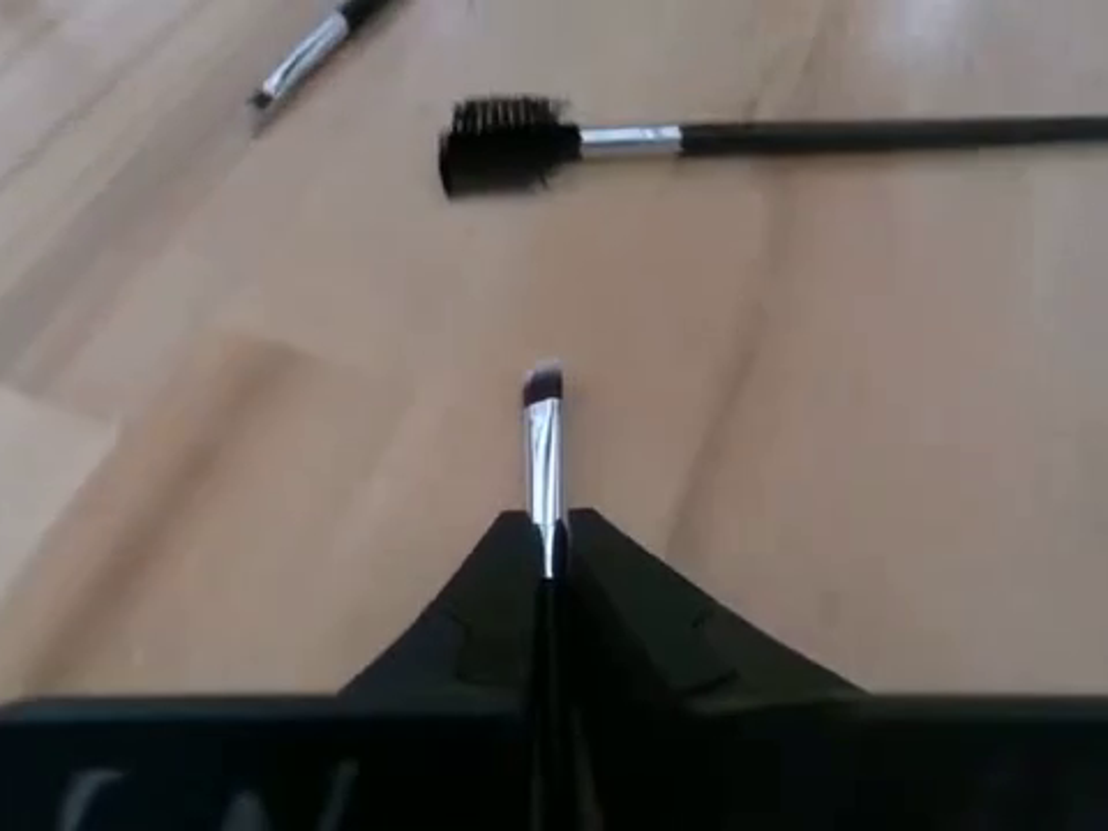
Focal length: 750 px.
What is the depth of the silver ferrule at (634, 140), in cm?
12.4
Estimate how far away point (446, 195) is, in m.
0.12
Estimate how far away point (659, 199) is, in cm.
12.0
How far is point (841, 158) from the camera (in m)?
0.12
